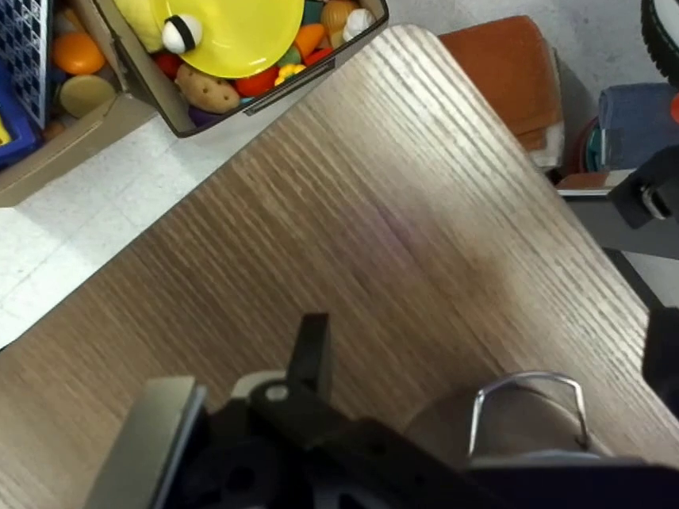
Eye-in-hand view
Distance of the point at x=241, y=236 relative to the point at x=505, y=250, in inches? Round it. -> Around 4in.
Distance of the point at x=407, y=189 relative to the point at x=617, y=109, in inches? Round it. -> Around 25in.
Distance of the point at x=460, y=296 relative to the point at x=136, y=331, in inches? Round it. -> Around 5in.
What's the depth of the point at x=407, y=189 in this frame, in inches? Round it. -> Around 9in.
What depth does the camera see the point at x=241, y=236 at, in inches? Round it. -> Around 9in.
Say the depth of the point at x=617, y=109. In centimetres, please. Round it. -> Around 73cm.
